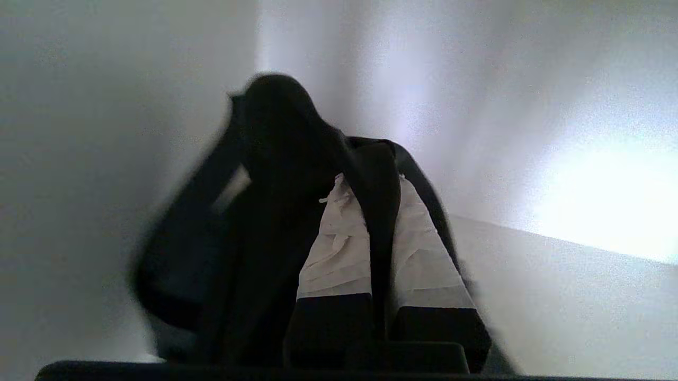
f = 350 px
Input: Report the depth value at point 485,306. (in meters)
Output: Around 0.43 meters
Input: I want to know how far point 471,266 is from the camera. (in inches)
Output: Around 19 inches
